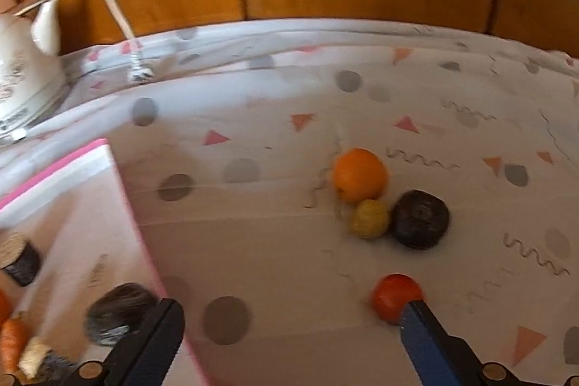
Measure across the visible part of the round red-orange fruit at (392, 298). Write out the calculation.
Physical size ≈ 2.9 cm
Endpoints: (376, 314), (413, 279)
Size in pixels = sqrt((413 - 376)^2 + (314 - 279)^2) = 51 px
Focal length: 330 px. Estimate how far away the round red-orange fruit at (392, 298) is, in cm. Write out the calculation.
Distance from the camera = focal length * physical size / size in pixels = 330 * 2.9 / 51 = 18.8 cm
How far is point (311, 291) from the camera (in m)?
0.201
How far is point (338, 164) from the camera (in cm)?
23.5
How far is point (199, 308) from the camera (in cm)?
19.4
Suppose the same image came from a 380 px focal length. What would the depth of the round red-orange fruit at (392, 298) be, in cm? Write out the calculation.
Distance from the camera = focal length * physical size / size in pixels = 380 * 2.9 / 51 = 21.6 cm
